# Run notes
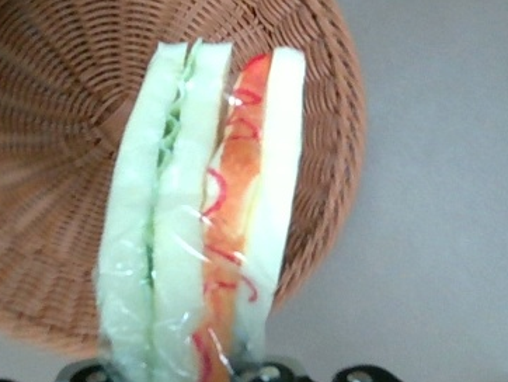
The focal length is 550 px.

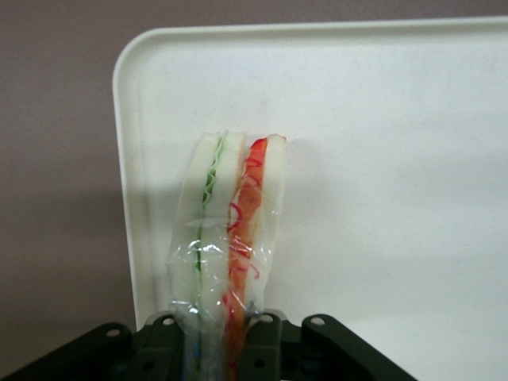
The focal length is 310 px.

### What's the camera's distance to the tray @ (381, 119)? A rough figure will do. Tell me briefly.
Maybe 197 millimetres.

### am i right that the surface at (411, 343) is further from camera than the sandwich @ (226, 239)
yes

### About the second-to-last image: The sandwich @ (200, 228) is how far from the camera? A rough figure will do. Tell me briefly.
Around 133 millimetres.

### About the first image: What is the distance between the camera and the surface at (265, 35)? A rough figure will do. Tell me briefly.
Around 345 millimetres.

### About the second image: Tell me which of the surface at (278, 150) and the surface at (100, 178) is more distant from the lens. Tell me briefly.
The surface at (100, 178).

